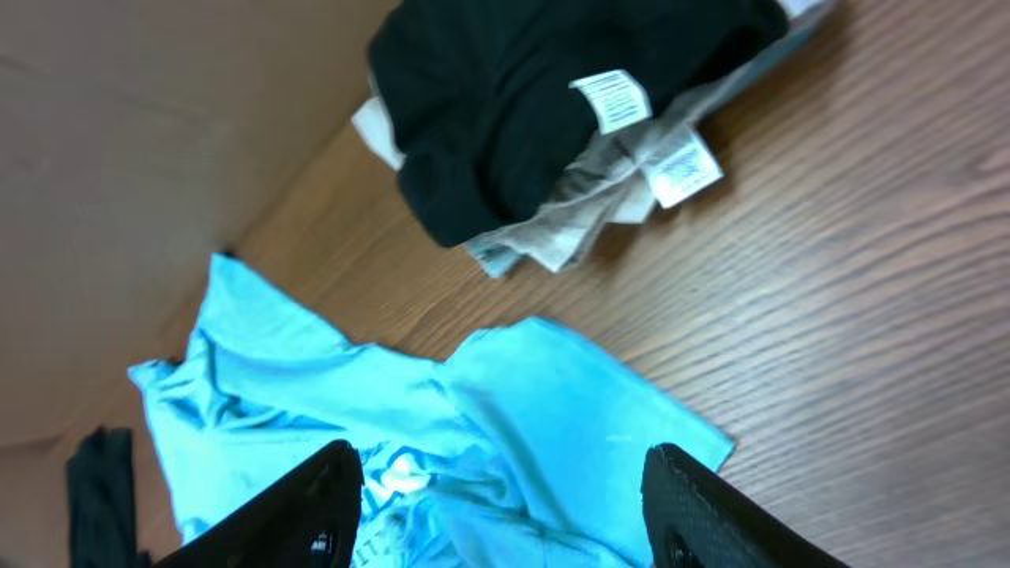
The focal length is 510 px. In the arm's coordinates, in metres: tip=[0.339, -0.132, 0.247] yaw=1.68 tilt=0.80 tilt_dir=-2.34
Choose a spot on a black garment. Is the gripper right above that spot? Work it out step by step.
Black garment: at (478, 60)
Spot straight below the gripper: (738, 398)
Offset right in the image ~ -0.127 m
Offset up in the image ~ 0.212 m
Image right, in the arm's axes = (cos(yaw), sin(yaw)) = (cos(1.68), sin(1.68)) = (-0.109, 0.994)
Image up, in the arm's axes = (-sin(yaw), cos(yaw)) = (-0.994, -0.109)
Move = offset right * image right + offset up * image up = -0.127 * (-0.109, 0.994) + 0.212 * (-0.994, -0.109) = (-0.197, -0.149) m
Target = tip + move = (0.339, -0.132) + (-0.197, -0.149) = (0.142, -0.281) m
Distance to move = sqrt((-0.197)**2 + (-0.149)**2) = 0.247 m
Lined up (within 0.02 m)? 0.247 >= 0.02, so no
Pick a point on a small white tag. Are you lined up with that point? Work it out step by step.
Small white tag: at (611, 89)
Spot straight below the gripper: (738, 398)
Offset right in the image ~ -0.029 m
Offset up in the image ~ 0.150 m
Image right, in the arm's axes = (cos(yaw), sin(yaw)) = (cos(1.68), sin(1.68)) = (-0.109, 0.994)
Image up, in the arm's axes = (-sin(yaw), cos(yaw)) = (-0.994, -0.109)
Move = offset right * image right + offset up * image up = -0.029 * (-0.109, 0.994) + 0.150 * (-0.994, -0.109) = (-0.146, -0.045) m
Target = tip + move = (0.339, -0.132) + (-0.146, -0.045) = (0.193, -0.177) m
Distance to move = sqrt((-0.146)**2 + (-0.045)**2) = 0.153 m
Lined up (within 0.02 m)? 0.153 >= 0.02, so no
